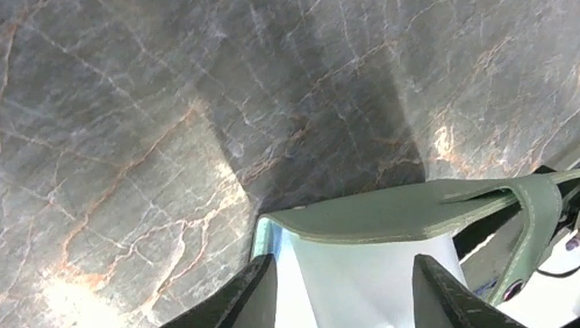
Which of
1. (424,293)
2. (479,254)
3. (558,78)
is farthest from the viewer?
(479,254)

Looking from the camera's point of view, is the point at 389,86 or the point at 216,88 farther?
the point at 389,86

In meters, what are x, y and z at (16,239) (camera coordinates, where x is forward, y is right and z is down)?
(0.150, -0.076, 0.021)

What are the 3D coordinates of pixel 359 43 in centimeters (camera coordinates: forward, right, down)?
(18.5, 2.6, -4.4)

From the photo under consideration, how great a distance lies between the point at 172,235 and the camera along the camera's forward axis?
0.594ft

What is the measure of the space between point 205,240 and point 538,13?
19.2cm

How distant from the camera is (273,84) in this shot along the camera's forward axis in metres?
0.173

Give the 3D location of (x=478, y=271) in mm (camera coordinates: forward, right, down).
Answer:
(358, 141, 80)

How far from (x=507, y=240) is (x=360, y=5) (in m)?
0.255

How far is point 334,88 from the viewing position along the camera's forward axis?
0.623 ft

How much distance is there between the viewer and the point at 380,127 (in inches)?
8.50

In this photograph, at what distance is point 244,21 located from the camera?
0.512 feet

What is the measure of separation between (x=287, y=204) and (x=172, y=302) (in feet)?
0.192

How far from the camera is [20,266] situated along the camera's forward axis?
15.5 cm

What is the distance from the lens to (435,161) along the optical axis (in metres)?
0.254

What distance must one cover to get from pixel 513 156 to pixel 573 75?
61 millimetres

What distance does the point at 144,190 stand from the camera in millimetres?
166

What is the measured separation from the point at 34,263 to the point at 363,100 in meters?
0.126

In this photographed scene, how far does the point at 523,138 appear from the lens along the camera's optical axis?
0.297 metres

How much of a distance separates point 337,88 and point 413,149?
0.065 metres

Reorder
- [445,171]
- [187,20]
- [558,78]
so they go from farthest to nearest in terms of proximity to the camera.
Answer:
[558,78]
[445,171]
[187,20]

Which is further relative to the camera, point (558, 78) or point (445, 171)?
point (558, 78)

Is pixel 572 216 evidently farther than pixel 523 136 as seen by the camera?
Yes
